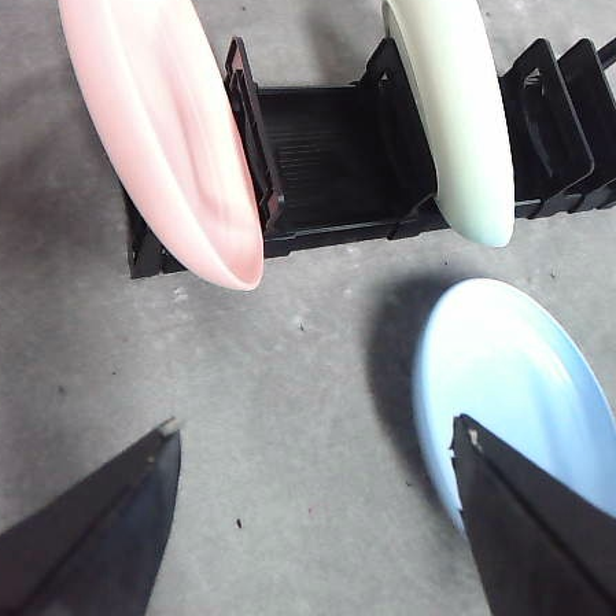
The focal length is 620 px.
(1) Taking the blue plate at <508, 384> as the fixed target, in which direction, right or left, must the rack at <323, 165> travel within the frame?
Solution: right
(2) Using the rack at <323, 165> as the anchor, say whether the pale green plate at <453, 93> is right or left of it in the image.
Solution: right
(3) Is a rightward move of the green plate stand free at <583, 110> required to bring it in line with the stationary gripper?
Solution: no
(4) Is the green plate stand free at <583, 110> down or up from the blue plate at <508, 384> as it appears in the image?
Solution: up
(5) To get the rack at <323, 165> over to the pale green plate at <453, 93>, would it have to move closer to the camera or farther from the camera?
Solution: closer
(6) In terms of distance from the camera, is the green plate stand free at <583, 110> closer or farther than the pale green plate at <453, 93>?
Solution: farther
